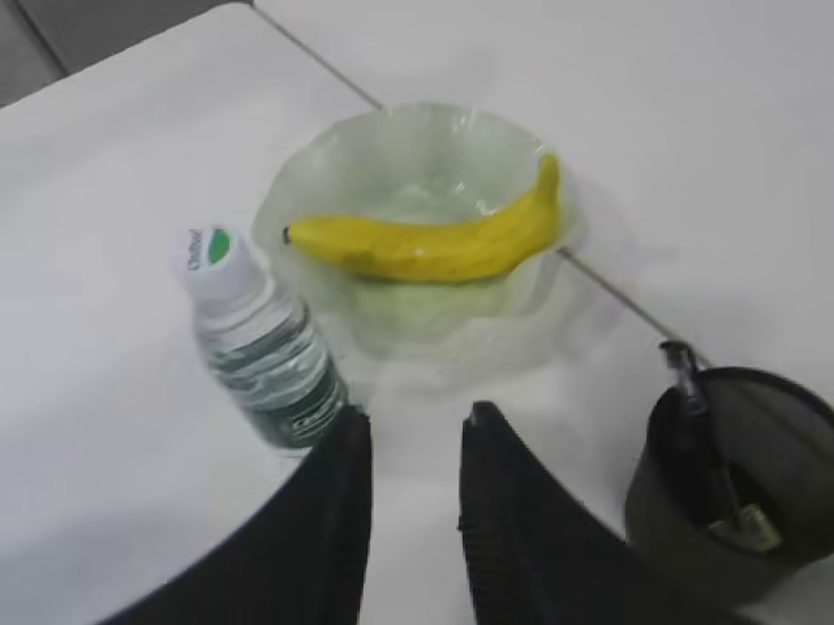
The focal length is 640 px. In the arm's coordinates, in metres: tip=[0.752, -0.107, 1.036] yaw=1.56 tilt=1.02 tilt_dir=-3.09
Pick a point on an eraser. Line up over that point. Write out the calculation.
Eraser: at (746, 525)
Spot straight below the gripper: (457, 607)
Offset right in the image ≈ 0.148 m
Offset up in the image ≈ 0.031 m
Image right, in the arm's axes = (cos(yaw), sin(yaw)) = (cos(1.56), sin(1.56)) = (0.011, 1.000)
Image up, in the arm's axes = (-sin(yaw), cos(yaw)) = (-1.000, 0.011)
Move = offset right × image right + offset up × image up = 0.148 × (0.011, 1.000) + 0.031 × (-1.000, 0.011) = (-0.029, 0.148) m
Goal = tip + move = (0.752, -0.107) + (-0.029, 0.148) = (0.723, 0.041) m
Distance to move = √((-0.029)² + 0.148²) = 0.151 m
Lined up already (within 0.02 m)? 0.151 ≥ 0.02, so no
